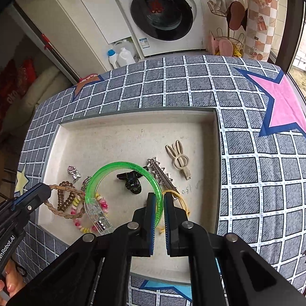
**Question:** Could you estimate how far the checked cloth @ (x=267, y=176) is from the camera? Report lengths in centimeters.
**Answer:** 14.4 centimeters

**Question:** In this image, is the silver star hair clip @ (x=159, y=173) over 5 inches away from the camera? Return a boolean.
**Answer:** true

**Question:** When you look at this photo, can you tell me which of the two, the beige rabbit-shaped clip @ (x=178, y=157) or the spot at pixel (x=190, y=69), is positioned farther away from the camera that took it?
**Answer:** the spot at pixel (x=190, y=69)

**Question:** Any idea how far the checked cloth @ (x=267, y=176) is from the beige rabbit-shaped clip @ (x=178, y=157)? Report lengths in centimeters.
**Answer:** 12.6 centimeters

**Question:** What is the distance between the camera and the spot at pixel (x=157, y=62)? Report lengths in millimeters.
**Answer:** 273 millimeters

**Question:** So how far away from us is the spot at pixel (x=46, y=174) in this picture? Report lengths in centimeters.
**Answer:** 22.4 centimeters

